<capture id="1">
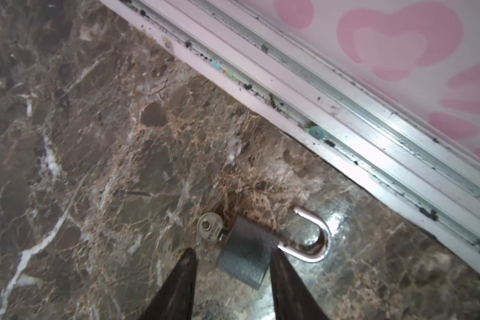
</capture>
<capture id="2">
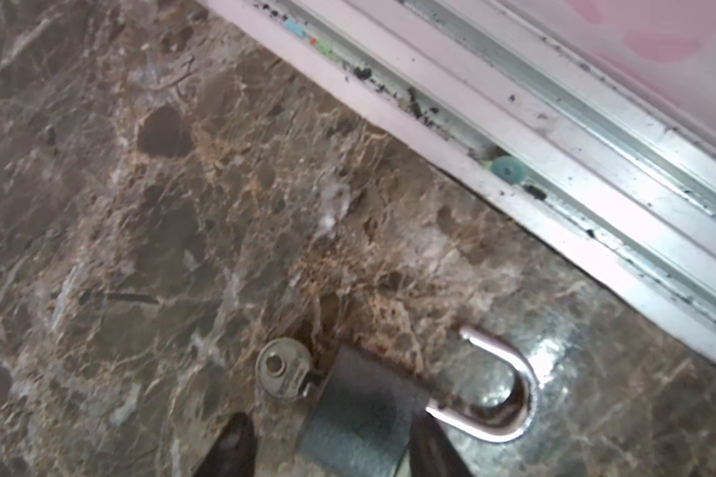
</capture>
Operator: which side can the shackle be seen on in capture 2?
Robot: right
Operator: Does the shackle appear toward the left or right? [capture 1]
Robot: right
